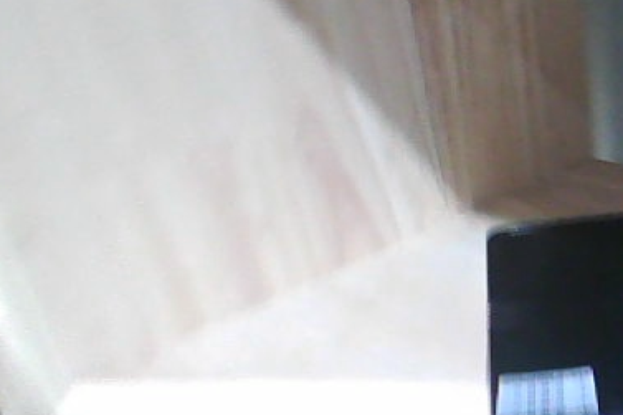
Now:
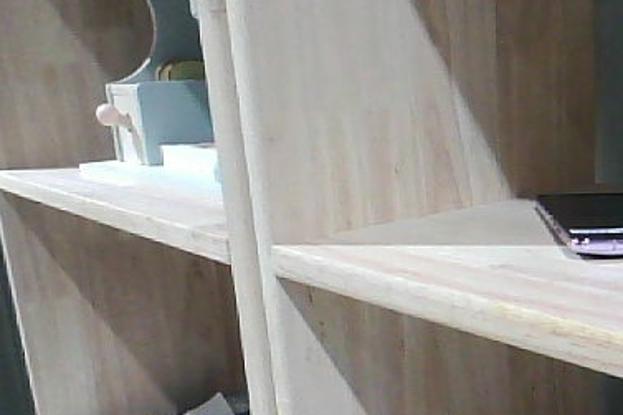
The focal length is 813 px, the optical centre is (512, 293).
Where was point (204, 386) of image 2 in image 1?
hidden
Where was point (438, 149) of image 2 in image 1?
[331, 176]
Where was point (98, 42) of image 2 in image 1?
out of view
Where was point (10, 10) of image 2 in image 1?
out of view
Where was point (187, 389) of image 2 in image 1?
hidden
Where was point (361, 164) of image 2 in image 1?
[198, 232]
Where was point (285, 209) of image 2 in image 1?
[74, 331]
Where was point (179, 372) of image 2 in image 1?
hidden
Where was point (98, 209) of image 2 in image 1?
out of view
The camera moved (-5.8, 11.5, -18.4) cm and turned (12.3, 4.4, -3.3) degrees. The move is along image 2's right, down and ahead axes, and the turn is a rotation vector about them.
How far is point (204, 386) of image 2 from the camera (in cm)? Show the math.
Match in image 1: hidden, so can't triangulate
Depth by eye ≈ 108.2 cm
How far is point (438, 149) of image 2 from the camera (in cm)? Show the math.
Match in image 1: (331, 176)
Lens distortion: small
With the camera's turn undone = (331, 176) rotated by (-12.3, -4.4, 3.3) degrees = (268, 339)
Shift in y = 339 - 149 = 190 px
Pixels from centre = 339 - 293 = 46 px
Depth = (focal length · move down - pixels from centre · move ahead) / shift = (813 · 11.5 - 46 · (-18.4)) / 190 = (9349.5 - (-846.4)) / 190 = 10195.9 / 190 = 53.7 cm
